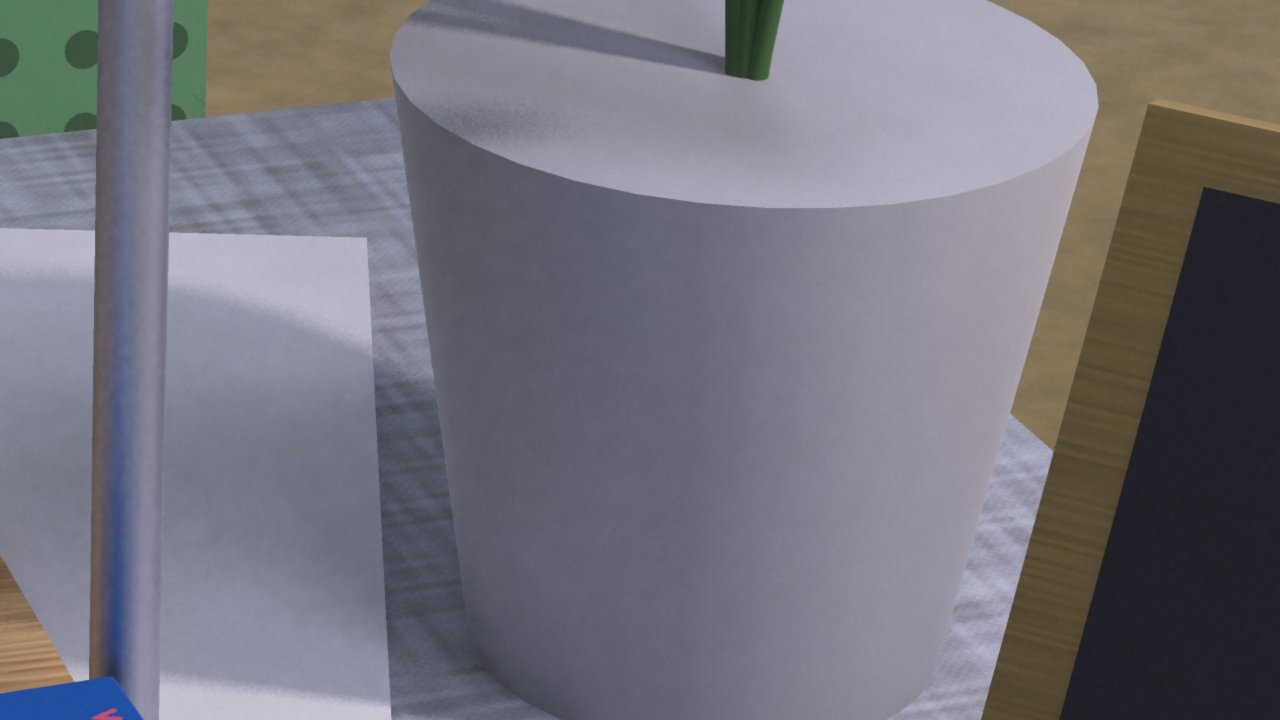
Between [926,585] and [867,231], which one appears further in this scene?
[926,585]

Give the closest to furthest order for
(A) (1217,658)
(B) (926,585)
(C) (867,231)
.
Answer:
(A) (1217,658) → (C) (867,231) → (B) (926,585)

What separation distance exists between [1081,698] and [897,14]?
287 millimetres

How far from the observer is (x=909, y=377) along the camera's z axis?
765 millimetres

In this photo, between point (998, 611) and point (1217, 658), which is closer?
point (1217, 658)

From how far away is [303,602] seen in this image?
83.2cm

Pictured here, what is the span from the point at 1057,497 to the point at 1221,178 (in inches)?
1.60

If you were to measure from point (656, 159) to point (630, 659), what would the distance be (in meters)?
0.087

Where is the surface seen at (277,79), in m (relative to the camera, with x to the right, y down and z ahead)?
(-0.249, -0.193, 3.356)

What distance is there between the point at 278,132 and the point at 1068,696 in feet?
1.655

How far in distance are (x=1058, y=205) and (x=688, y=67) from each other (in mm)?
65

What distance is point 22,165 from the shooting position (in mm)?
1006

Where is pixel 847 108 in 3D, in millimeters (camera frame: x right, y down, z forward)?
(33, -40, 779)

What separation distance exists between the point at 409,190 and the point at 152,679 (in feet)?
0.303

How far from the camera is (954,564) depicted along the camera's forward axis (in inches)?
31.70

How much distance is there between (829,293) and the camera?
749 millimetres

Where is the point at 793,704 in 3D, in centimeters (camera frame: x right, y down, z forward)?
(2.5, 5.6, 79.5)

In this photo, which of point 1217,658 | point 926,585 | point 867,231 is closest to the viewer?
point 1217,658

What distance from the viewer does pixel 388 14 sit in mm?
3484

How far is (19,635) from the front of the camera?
2.622 ft

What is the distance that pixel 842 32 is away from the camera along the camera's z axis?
2.657ft

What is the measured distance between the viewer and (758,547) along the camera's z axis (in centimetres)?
77.5

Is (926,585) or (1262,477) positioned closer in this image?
(1262,477)
